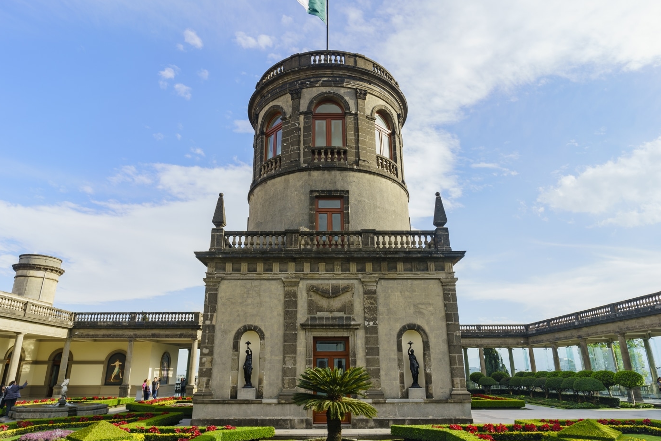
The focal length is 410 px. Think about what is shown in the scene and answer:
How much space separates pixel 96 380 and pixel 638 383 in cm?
4307

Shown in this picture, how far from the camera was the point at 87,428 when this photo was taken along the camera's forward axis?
11738mm

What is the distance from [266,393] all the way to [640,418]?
17.1m

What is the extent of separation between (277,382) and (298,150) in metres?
12.3

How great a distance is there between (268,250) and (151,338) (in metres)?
21.1

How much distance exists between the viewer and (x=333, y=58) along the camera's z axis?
81.0 feet

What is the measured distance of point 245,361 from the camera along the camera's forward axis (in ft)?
60.3

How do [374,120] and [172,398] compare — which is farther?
[172,398]

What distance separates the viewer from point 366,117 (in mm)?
23855

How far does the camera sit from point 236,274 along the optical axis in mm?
19374

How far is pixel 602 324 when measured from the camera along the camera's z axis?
32.4 meters

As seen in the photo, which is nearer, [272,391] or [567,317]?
[272,391]

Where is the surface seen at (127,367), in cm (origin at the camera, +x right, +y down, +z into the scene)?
(-1658, 1202, 3331)

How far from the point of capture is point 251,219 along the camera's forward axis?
81.5ft

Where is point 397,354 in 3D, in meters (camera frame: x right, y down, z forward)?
(3.03, 6.08, 18.43)

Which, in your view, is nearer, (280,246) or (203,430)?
(203,430)

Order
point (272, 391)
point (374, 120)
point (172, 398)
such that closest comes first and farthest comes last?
point (272, 391) < point (374, 120) < point (172, 398)

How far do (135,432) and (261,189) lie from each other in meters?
13.8

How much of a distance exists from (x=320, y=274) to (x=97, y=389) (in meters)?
29.4

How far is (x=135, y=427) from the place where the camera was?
1558 centimetres

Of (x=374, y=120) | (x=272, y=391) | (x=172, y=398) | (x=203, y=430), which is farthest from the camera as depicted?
(x=172, y=398)

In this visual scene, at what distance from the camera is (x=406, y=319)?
62.0 ft

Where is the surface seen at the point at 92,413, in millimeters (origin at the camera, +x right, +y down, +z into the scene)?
(-12877, 10470, 22021)
